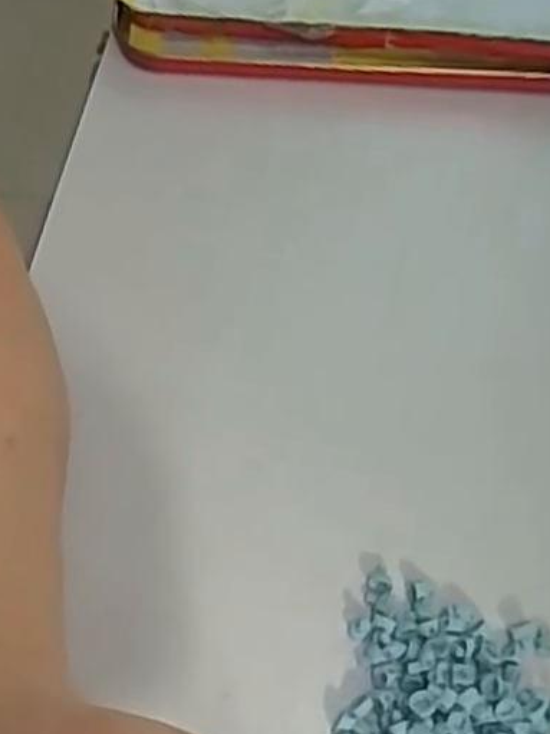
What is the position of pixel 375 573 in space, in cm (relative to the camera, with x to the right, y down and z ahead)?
(3.4, 7.2, 31.5)

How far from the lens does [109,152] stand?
427mm

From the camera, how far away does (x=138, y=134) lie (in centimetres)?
42.8

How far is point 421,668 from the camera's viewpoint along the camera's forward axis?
11.51 inches

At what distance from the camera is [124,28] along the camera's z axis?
0.451m

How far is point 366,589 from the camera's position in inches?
12.31

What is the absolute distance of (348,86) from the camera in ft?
1.429

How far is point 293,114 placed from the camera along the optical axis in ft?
1.412

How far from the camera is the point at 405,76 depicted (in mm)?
431

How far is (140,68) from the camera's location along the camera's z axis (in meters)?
0.443

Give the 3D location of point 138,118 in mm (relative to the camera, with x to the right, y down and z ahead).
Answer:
(-64, -113, 434)

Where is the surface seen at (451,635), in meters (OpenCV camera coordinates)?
(0.058, 0.089, 0.300)
